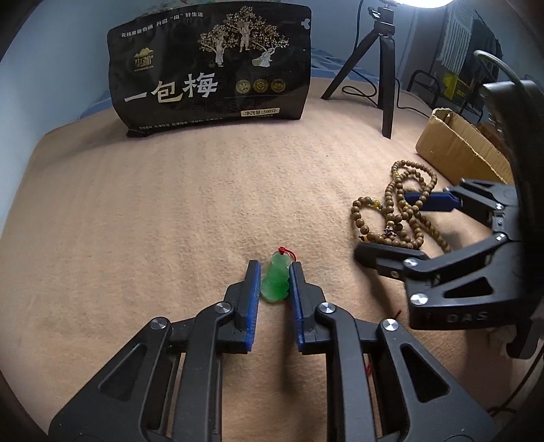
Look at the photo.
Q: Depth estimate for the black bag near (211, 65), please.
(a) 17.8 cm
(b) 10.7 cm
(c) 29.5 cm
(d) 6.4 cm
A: a
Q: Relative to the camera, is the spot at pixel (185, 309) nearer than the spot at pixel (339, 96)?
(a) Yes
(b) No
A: a
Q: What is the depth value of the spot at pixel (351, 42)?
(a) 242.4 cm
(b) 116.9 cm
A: b
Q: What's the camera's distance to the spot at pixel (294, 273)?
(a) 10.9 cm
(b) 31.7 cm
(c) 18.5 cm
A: a
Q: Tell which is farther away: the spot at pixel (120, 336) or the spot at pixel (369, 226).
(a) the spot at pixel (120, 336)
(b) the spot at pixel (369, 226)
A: b
